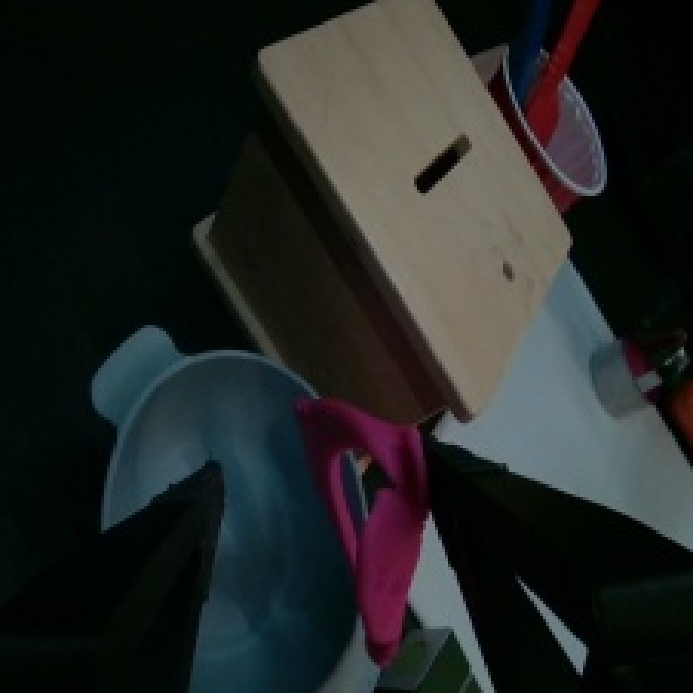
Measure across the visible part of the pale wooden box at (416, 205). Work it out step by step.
Physical size: about 20.4 cm
Opposite edges: (237, 306), (520, 147)
Size in the image = sqrt((520 - 237)^2 + (306 - 147)^2) = 325 px
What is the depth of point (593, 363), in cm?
48.4
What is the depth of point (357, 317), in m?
0.266
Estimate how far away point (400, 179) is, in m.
0.253
